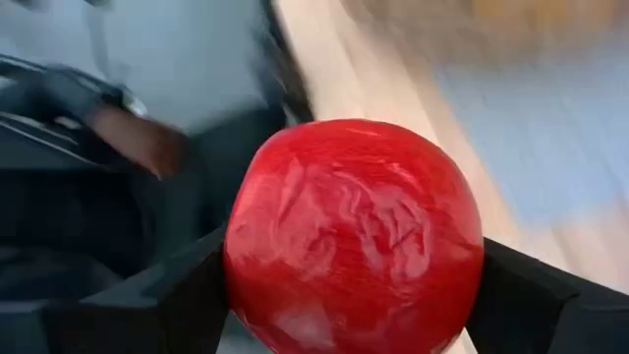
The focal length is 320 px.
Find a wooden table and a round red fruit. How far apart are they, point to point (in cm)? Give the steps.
Wooden table: at (343, 80), depth ≈ 31.8 cm
Round red fruit: at (355, 231), depth ≈ 7.2 cm
Difference across the image ≈ 11.2 cm
Depth difference = 31.8 − 7.2 = 24.6 cm
Total distance = √(difference across the image² + depth difference²) = √(11.2² + 24.6²) = 27.0 cm
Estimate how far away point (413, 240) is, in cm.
7.1
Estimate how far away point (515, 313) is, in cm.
7.0
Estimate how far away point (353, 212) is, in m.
0.072
